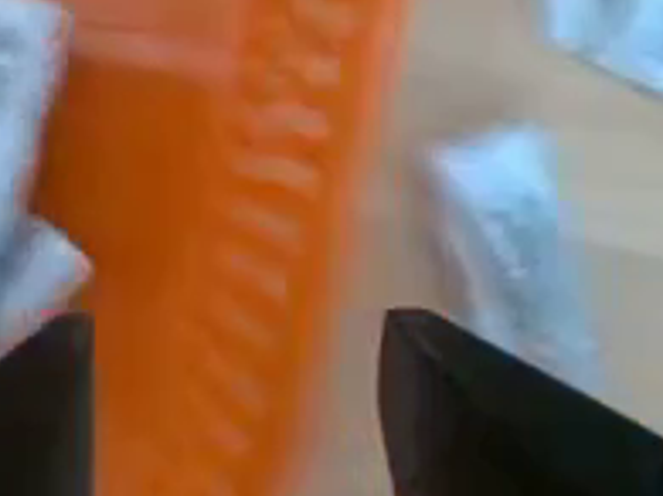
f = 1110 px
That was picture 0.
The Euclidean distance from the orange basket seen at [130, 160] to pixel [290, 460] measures 6 centimeters.
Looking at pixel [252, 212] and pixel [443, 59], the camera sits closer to pixel [252, 212].
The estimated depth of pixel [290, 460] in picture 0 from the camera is 13 centimeters.
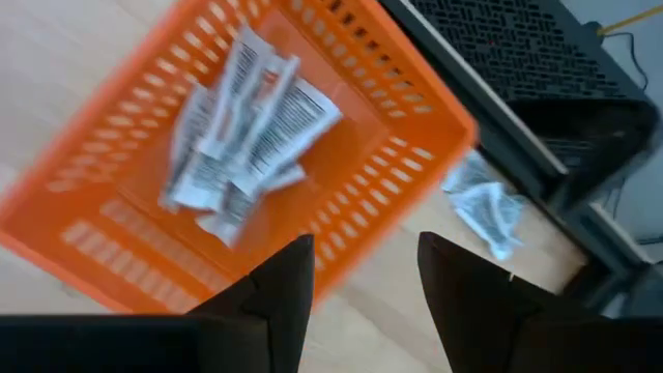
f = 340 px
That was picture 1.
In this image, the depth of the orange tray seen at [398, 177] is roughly 15 centimeters.
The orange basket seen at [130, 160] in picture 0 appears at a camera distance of 17 centimeters.
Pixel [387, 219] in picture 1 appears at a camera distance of 14 centimeters.
